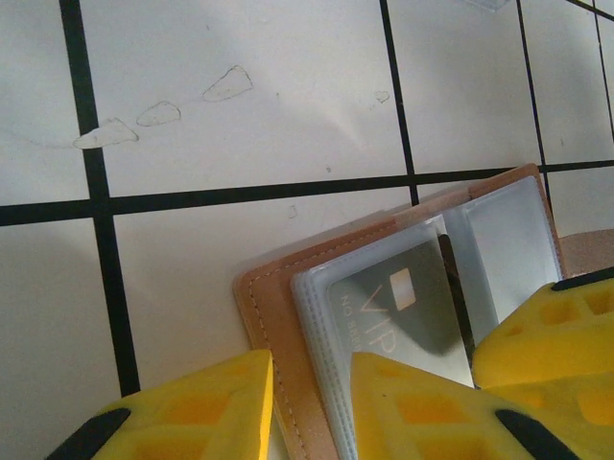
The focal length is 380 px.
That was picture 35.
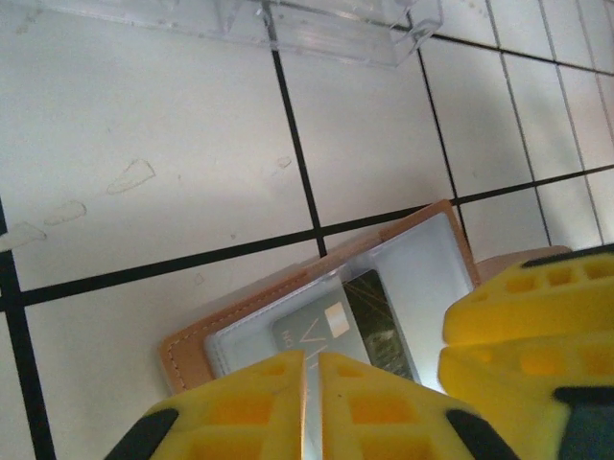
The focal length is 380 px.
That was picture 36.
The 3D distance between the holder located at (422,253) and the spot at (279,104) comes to 9.3 cm.
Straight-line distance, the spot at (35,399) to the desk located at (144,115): 8.5 cm.
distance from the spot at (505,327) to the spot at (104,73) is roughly 15.3 cm
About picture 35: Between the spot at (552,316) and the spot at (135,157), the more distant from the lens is the spot at (552,316).
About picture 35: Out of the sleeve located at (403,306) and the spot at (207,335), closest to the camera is the spot at (207,335).
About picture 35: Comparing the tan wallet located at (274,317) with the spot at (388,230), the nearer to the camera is the tan wallet located at (274,317).
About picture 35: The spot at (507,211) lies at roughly 15.2 cm from the camera.
